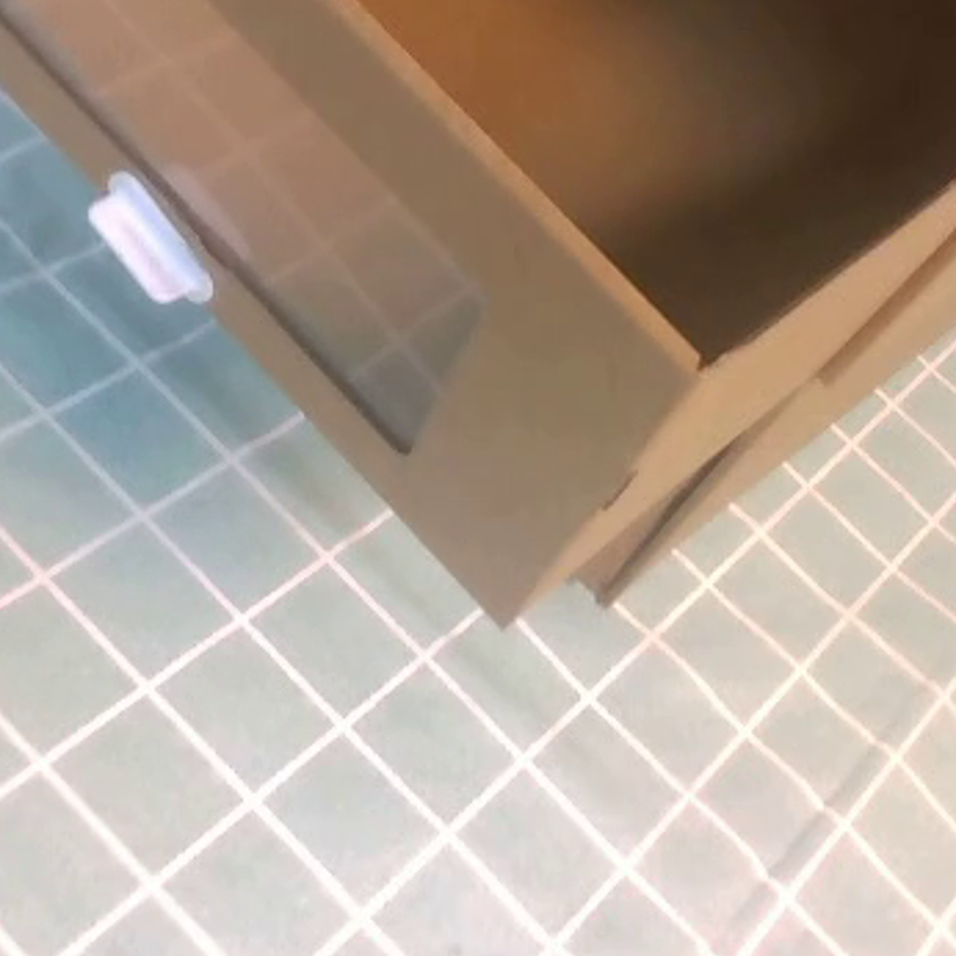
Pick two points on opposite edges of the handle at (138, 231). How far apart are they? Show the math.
Physical span ≈ 3.5 cm
Edges: (108, 192), (195, 303)
Span in the image = √((195 − 108)² + (303 − 192)²) = 141 px
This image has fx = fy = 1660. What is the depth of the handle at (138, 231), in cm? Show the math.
Distance = focal length × physical span ÷ span in the image = 1660 × 3.5 ÷ 141 = 41.2 cm
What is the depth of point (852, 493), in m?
0.697
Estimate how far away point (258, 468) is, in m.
0.575
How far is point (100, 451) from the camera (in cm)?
55.2
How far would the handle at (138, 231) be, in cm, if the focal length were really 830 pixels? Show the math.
Distance = focal length × physical span ÷ span in the image = 830 × 3.5 ÷ 141 = 20.6 cm
